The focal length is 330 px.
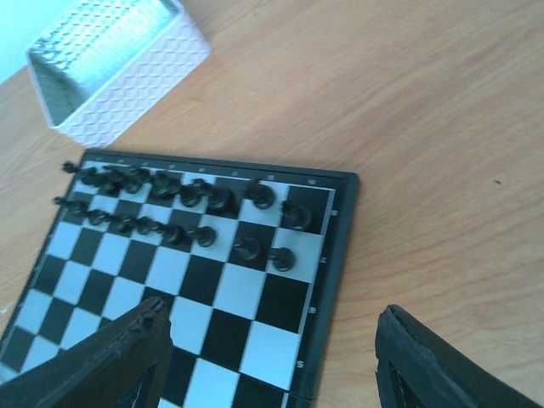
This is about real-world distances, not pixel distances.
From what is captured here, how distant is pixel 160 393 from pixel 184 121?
0.28 metres

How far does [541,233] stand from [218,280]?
20.0cm

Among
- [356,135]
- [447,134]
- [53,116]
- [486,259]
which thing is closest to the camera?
[486,259]

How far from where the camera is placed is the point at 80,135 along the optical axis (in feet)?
1.08

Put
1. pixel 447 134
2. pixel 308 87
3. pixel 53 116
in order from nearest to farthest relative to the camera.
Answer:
pixel 447 134, pixel 308 87, pixel 53 116

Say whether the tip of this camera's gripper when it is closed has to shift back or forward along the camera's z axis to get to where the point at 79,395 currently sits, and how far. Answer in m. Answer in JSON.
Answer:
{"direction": "back", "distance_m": 0.042}

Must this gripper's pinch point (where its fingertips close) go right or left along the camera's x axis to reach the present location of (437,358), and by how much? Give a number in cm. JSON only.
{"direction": "right", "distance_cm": 2.9}

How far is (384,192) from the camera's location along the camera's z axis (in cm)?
22.8

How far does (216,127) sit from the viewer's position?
305mm

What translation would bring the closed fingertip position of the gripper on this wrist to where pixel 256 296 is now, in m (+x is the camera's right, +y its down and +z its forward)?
(-0.012, 0.029, 0.123)

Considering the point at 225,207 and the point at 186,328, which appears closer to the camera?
the point at 186,328

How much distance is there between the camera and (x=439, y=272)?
199mm

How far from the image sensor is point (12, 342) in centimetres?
28.3

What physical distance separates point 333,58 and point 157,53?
0.16 meters

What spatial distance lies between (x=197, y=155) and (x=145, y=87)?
0.10 meters

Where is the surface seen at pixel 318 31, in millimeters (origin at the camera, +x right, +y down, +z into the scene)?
(42, -156, 301)

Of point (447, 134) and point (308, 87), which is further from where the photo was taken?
point (308, 87)

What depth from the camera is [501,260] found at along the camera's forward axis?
19.0 cm

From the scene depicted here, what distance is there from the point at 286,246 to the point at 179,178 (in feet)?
0.37

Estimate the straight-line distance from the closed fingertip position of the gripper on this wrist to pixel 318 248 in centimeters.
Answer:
12.3

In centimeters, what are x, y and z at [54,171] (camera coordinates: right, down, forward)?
(-24.5, -3.5, 37.3)

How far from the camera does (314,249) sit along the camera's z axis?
0.707ft

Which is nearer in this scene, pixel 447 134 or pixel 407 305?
pixel 407 305

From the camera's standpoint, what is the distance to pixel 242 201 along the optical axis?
24.7 cm

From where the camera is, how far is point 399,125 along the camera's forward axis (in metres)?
0.24

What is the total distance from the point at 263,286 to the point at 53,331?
18.8 cm

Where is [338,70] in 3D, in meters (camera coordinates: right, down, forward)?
(0.056, -0.111, 0.277)
